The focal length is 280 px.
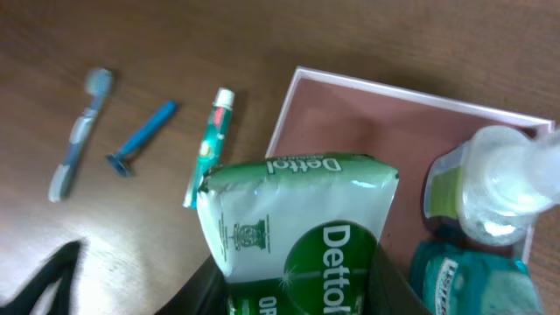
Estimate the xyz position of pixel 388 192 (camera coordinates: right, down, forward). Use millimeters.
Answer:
(27, 9, 69)

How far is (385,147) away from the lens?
30.6 cm

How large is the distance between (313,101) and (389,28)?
140 millimetres

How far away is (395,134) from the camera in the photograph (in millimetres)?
302

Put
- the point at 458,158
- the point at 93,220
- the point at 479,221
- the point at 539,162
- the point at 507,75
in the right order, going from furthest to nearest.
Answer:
1. the point at 93,220
2. the point at 507,75
3. the point at 458,158
4. the point at 479,221
5. the point at 539,162

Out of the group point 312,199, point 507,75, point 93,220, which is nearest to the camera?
point 312,199

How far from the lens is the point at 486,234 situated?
185 millimetres

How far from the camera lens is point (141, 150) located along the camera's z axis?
0.370 metres

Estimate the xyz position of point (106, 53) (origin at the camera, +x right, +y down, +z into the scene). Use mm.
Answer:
(-254, -153, 418)

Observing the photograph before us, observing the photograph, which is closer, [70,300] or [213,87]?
[70,300]

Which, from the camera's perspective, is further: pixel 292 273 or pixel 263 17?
pixel 263 17

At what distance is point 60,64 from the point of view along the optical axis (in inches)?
17.00

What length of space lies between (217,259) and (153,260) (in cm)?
31.1

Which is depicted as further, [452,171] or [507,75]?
[507,75]

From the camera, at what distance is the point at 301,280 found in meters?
0.072

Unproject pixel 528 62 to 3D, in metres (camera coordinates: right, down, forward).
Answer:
(0.264, -0.099, 0.296)

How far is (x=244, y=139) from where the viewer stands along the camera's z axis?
1.127 ft

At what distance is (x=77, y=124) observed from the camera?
0.399 metres

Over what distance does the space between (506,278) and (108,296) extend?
15.41 inches

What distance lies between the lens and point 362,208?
0.069m

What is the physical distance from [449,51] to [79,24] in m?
0.528

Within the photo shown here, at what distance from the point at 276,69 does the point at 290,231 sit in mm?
313

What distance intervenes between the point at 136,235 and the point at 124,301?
76 millimetres
